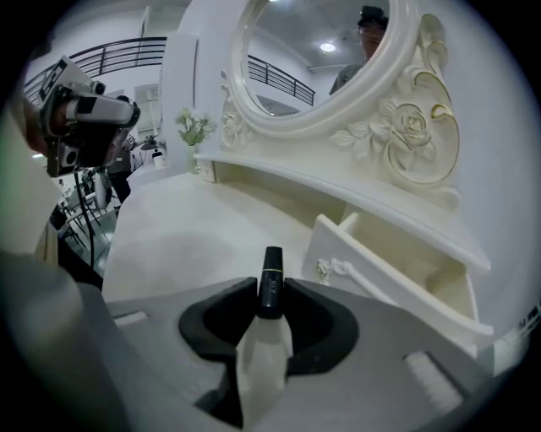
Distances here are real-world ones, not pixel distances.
| d(pixel (165, 132), pixel (213, 146)) | 63.8 centimetres |
| small white drawer position in the image | (373, 271) |
| measured depth of pixel (381, 144) | 15.4 centimetres |
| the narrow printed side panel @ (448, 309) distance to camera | not visible |
